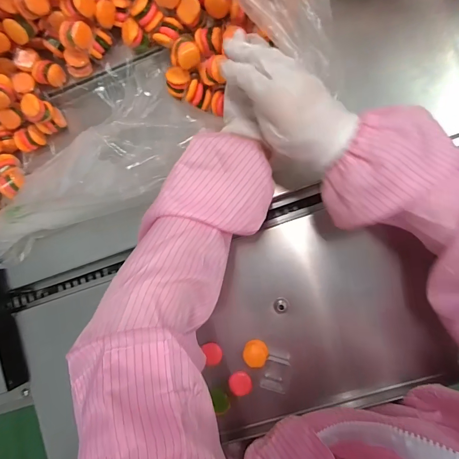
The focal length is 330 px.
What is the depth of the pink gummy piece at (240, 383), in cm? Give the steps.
Edges: (240, 371), (240, 396)
True span ~ 3.2 cm
Apparent span = 396 - 371 = 25 px
Distance from the camera = focal length * true span / apparent span = 330 * 3.2 / 25 = 42.2 cm
